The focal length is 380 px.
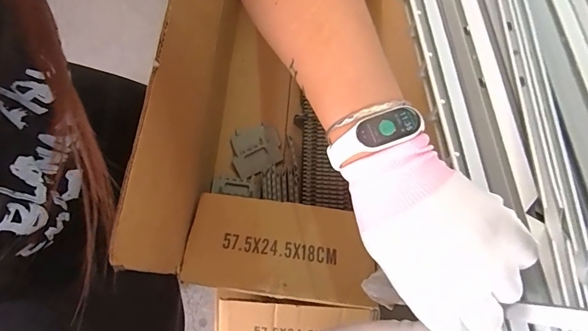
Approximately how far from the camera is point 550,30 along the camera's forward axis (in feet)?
1.114

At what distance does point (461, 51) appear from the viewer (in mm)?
344

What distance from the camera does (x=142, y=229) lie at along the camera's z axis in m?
0.468

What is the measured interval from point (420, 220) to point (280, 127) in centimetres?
48.7

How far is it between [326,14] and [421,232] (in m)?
0.162

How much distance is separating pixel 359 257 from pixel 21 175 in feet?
1.250

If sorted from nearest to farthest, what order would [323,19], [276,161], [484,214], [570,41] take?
1. [484,214]
2. [323,19]
3. [570,41]
4. [276,161]

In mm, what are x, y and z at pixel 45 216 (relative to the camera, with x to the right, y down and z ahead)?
(-208, 43, 300)

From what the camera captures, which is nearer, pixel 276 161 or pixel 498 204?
pixel 498 204

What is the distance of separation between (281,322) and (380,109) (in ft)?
1.272

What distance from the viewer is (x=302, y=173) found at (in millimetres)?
647

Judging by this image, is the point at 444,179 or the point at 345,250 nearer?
the point at 444,179

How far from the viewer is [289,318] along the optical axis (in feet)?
1.796

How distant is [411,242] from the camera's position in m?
0.259

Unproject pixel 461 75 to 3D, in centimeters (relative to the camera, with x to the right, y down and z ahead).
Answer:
(14.2, -7.7, 34.1)

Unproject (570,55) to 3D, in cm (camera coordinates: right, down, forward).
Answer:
(22.4, -9.1, 33.5)

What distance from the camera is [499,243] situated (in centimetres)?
24.2

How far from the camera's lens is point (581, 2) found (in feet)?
1.144

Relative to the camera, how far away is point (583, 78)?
0.331 m

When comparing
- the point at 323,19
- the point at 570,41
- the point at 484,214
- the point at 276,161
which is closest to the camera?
the point at 484,214

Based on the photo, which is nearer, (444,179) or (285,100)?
(444,179)

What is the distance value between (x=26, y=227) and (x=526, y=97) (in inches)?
15.93

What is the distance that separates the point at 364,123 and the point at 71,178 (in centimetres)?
29.4
